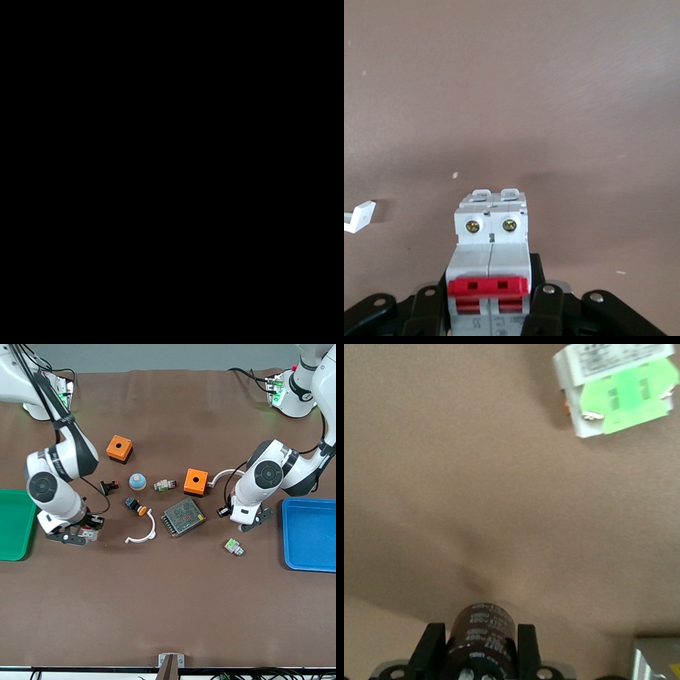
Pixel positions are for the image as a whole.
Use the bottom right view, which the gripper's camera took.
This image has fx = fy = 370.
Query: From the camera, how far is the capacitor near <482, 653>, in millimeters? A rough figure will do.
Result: 135 mm
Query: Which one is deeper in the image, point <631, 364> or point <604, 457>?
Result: point <604, 457>
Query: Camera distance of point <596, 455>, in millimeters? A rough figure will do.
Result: 170 mm
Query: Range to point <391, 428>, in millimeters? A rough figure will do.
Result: 161 mm
